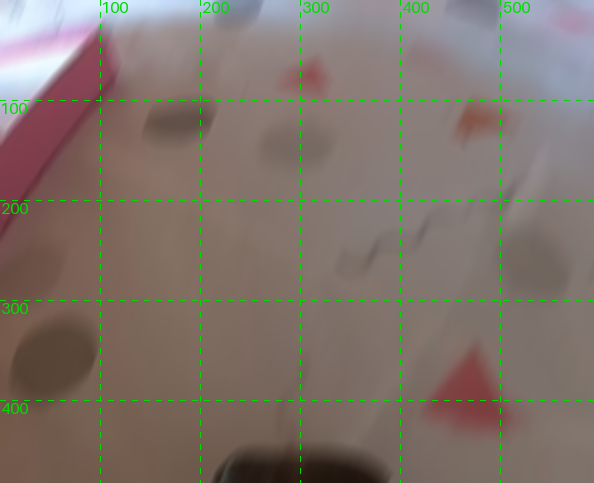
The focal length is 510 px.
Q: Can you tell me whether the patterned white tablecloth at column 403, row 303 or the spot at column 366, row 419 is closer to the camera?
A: The spot at column 366, row 419
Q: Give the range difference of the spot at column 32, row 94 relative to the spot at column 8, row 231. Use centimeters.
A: 7.2 centimeters
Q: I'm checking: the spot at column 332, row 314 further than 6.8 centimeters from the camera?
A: Yes
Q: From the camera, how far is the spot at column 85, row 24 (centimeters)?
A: 32.4 centimeters
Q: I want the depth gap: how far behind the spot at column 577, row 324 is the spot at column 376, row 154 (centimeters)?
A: 5.4 centimeters
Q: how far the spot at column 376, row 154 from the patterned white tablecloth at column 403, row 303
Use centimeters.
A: 7.3 centimeters
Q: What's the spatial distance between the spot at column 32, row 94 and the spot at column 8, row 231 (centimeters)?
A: 11.5 centimeters
